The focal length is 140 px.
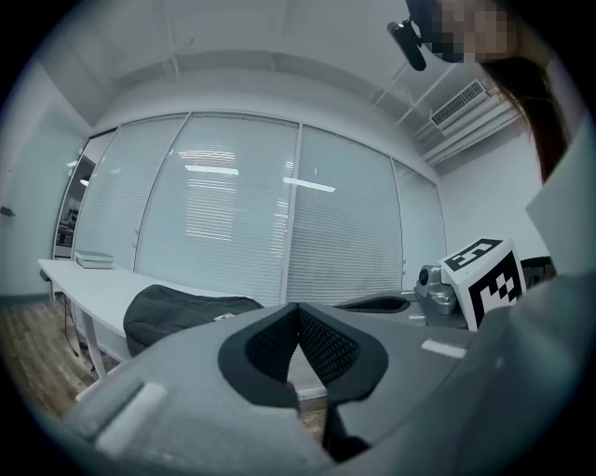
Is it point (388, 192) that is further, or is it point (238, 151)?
point (388, 192)

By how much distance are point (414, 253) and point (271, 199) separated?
1.513m

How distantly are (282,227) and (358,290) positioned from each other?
0.763m

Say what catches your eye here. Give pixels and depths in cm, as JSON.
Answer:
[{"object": "backpack", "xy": [186, 312], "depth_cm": 32.2}]

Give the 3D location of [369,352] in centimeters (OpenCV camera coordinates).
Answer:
(2.8, 4.6, 4.2)

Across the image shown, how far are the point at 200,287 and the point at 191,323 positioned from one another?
598 millimetres

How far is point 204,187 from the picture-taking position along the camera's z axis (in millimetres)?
874

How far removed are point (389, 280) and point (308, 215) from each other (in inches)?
37.00

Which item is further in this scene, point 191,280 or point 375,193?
point 375,193

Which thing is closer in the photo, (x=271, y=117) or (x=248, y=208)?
(x=248, y=208)

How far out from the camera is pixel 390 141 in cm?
147.1

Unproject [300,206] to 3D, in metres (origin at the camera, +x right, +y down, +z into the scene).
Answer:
(0.019, -0.213, 1.016)

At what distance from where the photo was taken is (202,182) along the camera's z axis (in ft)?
2.869

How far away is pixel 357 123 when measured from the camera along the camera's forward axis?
1.367 m

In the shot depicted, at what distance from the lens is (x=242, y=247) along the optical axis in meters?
0.880

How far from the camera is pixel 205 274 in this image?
0.794m

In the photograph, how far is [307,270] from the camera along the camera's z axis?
3.122 feet

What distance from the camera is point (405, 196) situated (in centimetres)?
133.5
